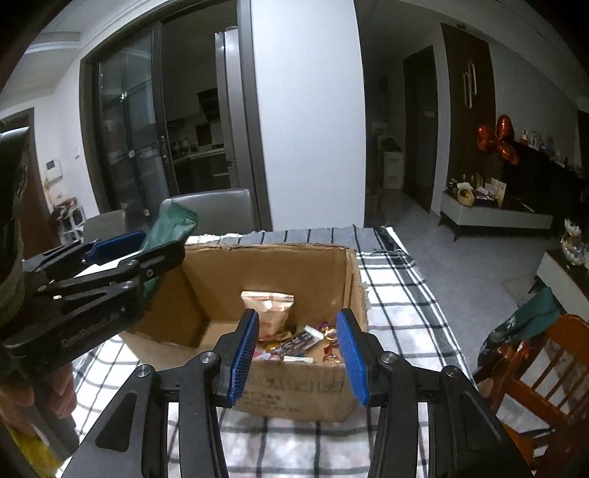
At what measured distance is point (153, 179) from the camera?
1408 millimetres

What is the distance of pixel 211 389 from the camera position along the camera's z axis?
64mm

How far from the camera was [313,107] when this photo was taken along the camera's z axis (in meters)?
1.06

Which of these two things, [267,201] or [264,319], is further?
[267,201]

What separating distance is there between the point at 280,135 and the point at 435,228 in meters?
1.88

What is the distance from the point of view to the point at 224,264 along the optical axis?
0.28 metres

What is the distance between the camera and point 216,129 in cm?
311.4

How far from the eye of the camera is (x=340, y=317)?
0.11 m

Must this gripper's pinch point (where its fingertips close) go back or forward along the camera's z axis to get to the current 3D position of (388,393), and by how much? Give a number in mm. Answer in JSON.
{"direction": "back", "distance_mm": 68}

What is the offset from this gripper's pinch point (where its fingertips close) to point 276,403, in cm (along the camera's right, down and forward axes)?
(-2.1, 10.1, 4.5)

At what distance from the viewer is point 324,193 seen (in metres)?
1.34

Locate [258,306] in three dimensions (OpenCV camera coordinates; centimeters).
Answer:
(-5.0, 6.8, 28.4)

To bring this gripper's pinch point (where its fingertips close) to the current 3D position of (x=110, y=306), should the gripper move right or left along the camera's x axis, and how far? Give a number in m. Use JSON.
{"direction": "left", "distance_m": 0.082}

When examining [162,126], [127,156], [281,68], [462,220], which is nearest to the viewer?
[281,68]

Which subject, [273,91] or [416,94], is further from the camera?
[416,94]

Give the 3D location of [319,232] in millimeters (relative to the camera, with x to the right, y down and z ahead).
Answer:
(57, -55, 603)

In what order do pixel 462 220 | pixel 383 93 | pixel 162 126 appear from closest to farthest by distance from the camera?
1. pixel 162 126
2. pixel 462 220
3. pixel 383 93

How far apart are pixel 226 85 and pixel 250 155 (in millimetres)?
573

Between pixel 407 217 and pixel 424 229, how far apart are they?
0.33 meters

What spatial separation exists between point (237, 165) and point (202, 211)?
3.054 ft

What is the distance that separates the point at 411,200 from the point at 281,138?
2347 mm

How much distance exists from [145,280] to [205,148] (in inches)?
152.52

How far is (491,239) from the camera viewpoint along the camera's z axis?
1.82 m

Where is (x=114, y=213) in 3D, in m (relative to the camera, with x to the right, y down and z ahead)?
(-0.735, -0.160, 0.682)

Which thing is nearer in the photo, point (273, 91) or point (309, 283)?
point (309, 283)

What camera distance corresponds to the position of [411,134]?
2.58m

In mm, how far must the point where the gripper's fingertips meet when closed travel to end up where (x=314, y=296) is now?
159
